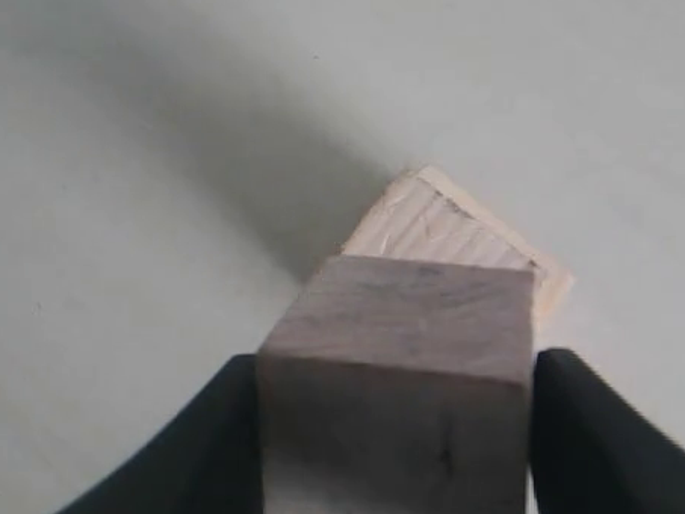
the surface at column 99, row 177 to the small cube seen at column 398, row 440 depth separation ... 0.312 metres.
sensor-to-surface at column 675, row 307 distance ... 0.371 metres.
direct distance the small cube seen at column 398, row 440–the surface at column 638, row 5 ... 0.365 metres.
